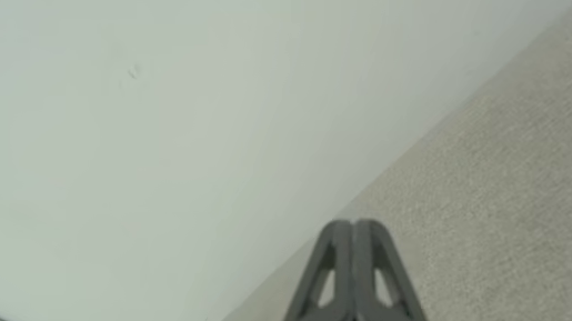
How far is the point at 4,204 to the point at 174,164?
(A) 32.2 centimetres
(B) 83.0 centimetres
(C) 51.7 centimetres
(A)
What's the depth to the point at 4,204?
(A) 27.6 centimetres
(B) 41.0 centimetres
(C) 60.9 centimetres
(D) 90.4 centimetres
(D)
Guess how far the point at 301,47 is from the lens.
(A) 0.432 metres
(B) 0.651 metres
(B)
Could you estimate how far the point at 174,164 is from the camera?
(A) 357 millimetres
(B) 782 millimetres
(B)
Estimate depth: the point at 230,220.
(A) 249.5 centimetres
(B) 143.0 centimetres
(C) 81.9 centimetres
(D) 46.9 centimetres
(C)
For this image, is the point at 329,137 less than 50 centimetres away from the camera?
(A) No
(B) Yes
(A)
